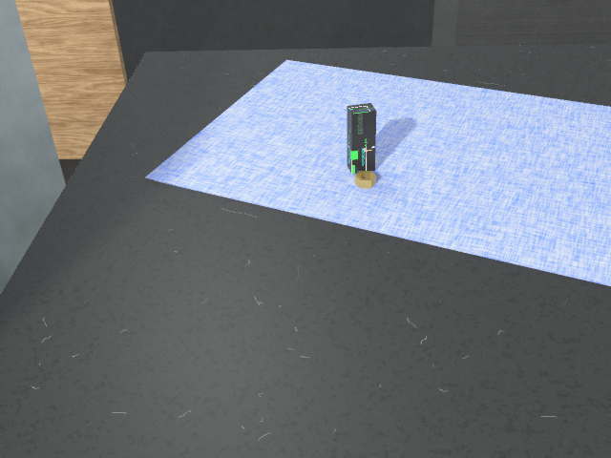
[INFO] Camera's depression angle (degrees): 35
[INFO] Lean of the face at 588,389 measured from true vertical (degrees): 90
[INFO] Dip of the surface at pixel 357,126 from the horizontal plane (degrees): 90
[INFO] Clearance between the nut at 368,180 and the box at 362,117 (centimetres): 1.1
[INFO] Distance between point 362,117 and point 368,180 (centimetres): 6.5
